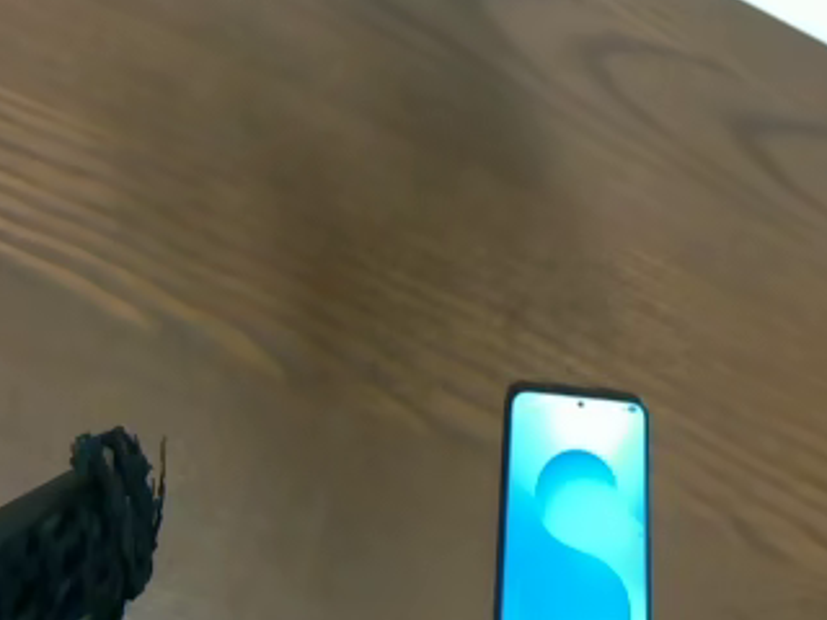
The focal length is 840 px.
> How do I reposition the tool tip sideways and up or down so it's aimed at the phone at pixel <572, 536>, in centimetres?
right 2.0; down 23.9
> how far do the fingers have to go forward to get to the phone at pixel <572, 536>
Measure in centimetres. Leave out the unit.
22.0
